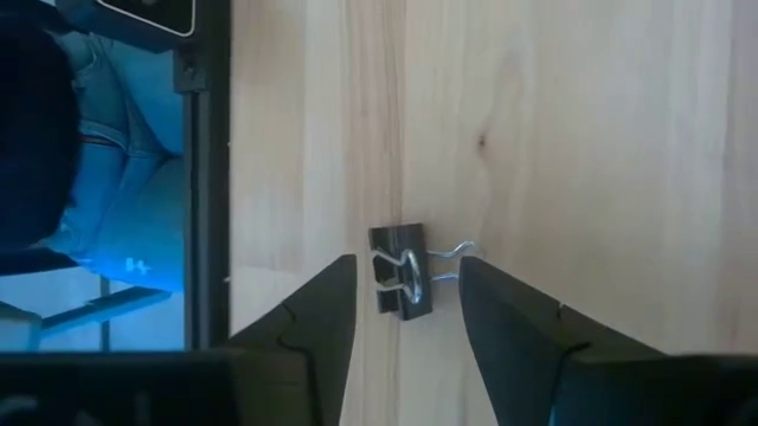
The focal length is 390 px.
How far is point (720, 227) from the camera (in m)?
0.103
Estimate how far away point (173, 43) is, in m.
0.169
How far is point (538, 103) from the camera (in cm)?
12.4
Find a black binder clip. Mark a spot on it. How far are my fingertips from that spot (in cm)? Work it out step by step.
Where the fingertips would meet: at (416, 278), depth ≈ 10.9 cm
Black binder clip: at (400, 255), depth ≈ 13.6 cm
Forward = object depth − fingertip depth = 13.6 − 10.9 = 2.7 cm
Right of the fingertips ≈ -0.3 cm
Down from the fingertips ≈ -0.4 cm
Straight-line distance = √(forward² + right² + down²) = √(2.7² + (-0.3)² + (-0.4)²) = 2.7 cm
